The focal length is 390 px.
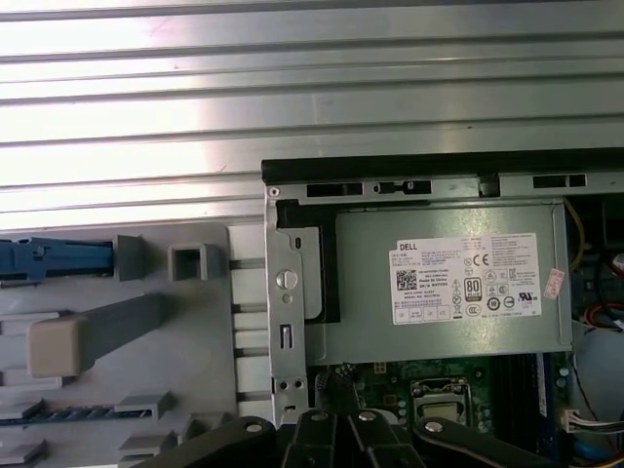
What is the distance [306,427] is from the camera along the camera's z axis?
10.4 cm

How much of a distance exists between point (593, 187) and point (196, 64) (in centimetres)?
32.5

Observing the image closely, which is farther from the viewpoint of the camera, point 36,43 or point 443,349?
point 36,43

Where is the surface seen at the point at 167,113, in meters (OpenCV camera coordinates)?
(-0.133, -0.114, 0.352)

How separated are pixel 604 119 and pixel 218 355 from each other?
16.51 inches

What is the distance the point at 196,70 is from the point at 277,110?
0.273 ft

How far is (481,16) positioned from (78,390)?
503mm

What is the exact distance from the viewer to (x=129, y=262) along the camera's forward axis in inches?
12.58

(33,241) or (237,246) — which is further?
(237,246)

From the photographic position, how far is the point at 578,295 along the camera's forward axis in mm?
327

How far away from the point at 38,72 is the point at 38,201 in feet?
0.39

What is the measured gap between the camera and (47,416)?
1.050 ft

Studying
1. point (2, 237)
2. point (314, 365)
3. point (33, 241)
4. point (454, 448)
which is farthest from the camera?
point (2, 237)

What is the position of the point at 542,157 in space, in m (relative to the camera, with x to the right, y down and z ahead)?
(0.113, -0.040, 0.187)

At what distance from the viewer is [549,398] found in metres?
0.31

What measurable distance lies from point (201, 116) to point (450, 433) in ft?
1.08

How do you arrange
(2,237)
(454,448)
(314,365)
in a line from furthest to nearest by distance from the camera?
1. (2,237)
2. (314,365)
3. (454,448)

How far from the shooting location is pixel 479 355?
0.20 metres

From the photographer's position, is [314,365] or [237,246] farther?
[237,246]

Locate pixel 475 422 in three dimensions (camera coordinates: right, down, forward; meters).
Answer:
(0.142, 0.160, 0.333)

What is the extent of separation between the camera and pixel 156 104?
1.153 ft

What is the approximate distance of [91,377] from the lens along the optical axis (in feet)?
1.11

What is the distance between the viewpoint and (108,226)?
1.142ft
